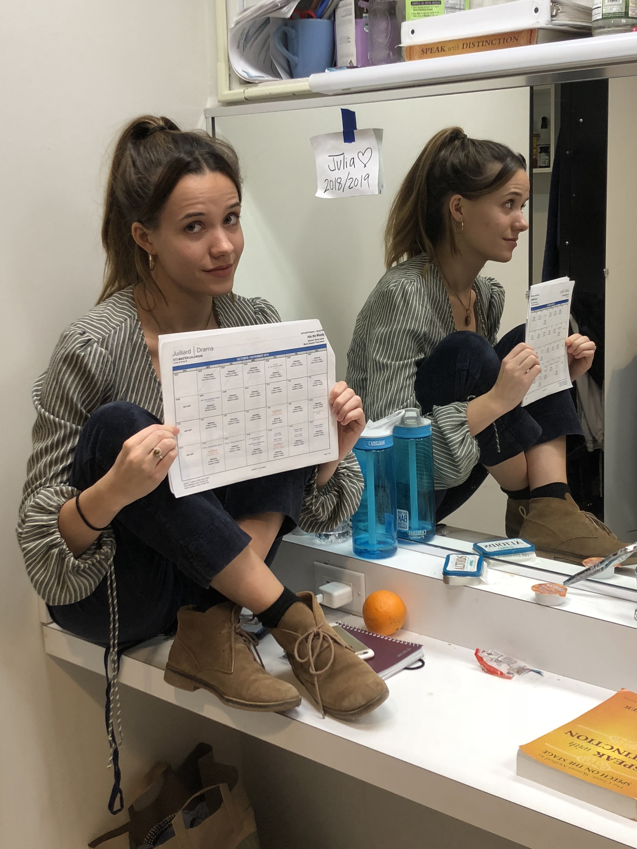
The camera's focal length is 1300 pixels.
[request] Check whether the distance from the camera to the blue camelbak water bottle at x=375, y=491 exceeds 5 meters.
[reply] no
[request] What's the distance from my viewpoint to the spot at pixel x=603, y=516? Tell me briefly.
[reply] 1.98 meters.
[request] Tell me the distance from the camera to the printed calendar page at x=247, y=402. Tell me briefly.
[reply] Maybe 1.82 meters.
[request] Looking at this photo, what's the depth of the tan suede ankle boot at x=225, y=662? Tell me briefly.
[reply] That's 1.81 meters.
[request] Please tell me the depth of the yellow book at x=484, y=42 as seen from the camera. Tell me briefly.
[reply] The yellow book at x=484, y=42 sits about 1.97 meters away.
